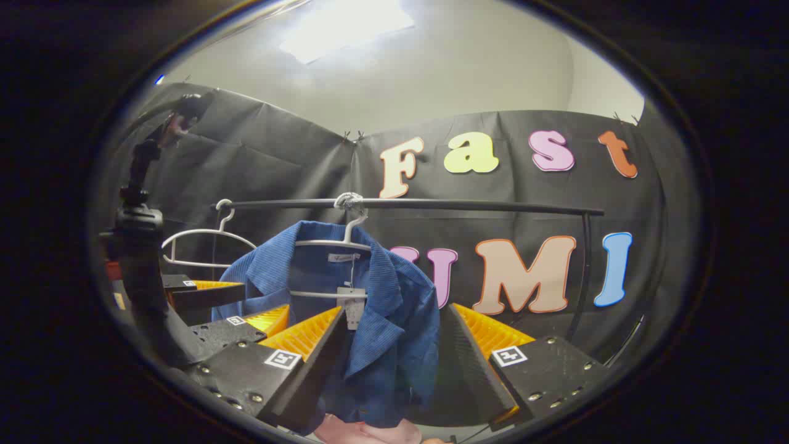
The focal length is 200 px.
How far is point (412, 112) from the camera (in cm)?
107.8
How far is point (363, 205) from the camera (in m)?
0.320
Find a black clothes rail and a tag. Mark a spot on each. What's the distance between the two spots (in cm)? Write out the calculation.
Black clothes rail: pixel (420, 204), depth ≈ 31.3 cm
Tag: pixel (335, 258), depth ≈ 30.4 cm
Offset in the image plane ≈ 16.9 cm
Depth offset = 31.3 - 30.4 = 0.9 cm
Total distance = √(offset in the image plane² + depth offset²) = √(16.9² + 0.9²) = 16.9 cm
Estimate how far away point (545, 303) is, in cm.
47.4
